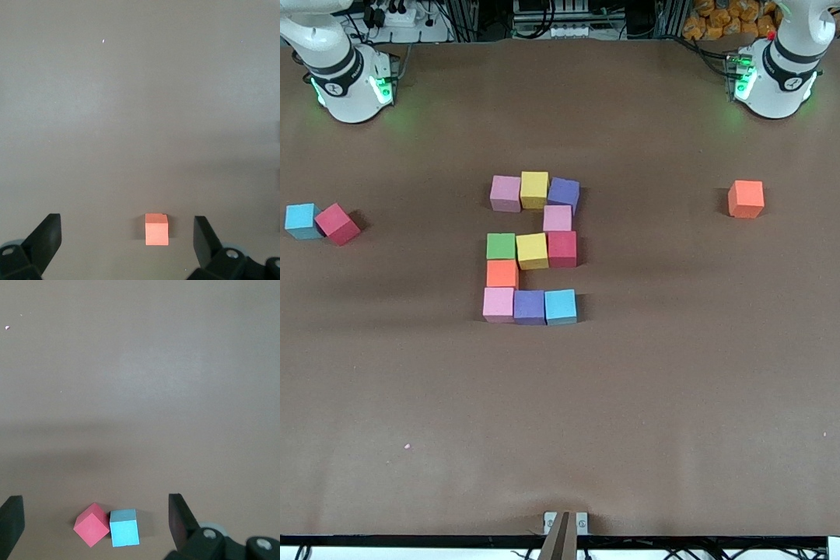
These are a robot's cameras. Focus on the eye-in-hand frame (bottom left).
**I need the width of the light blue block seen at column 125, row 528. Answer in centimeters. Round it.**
6

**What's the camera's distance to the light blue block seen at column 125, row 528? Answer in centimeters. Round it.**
56

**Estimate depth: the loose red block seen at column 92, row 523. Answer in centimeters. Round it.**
56

